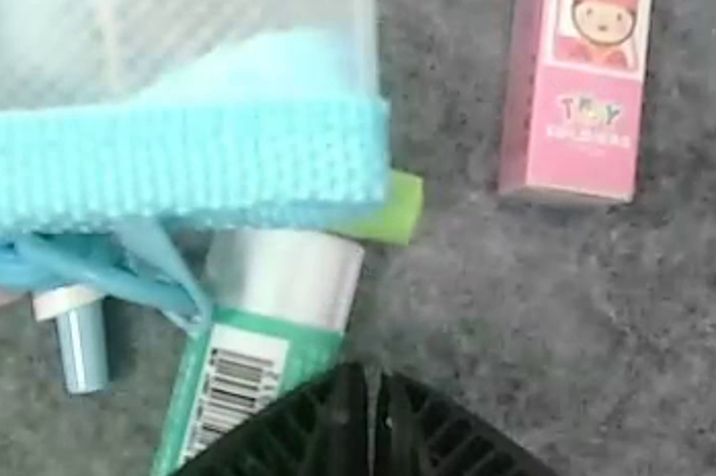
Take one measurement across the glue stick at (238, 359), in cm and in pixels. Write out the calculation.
Physical span ≈ 1.7 cm
Edge pixels: (190, 347), (311, 378)
Apparent span = sqrt((311 - 190)^2 + (378 - 347)^2) = 125 px
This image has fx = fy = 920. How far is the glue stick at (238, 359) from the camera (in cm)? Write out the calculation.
Distance from the camera = focal length * physical span / apparent span = 920 * 1.7 / 125 = 12.5 cm
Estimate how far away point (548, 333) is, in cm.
14.2
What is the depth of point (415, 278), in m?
0.14
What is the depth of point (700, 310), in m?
0.15
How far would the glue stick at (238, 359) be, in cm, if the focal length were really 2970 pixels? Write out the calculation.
Distance from the camera = focal length * physical span / apparent span = 2970 * 1.7 / 125 = 40.4 cm
